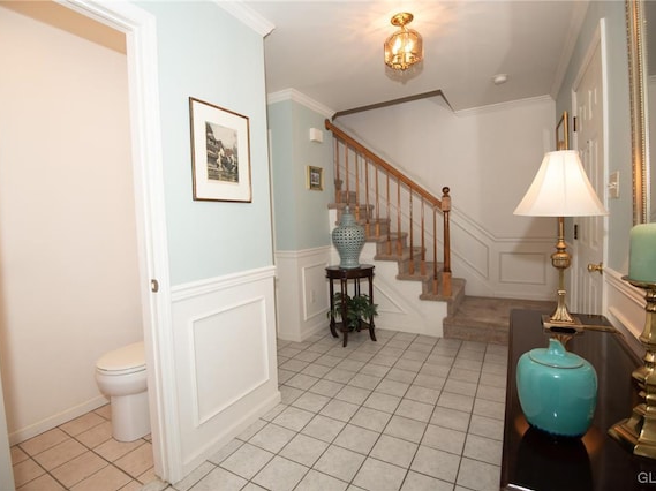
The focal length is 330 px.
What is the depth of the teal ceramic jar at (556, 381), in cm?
71.6
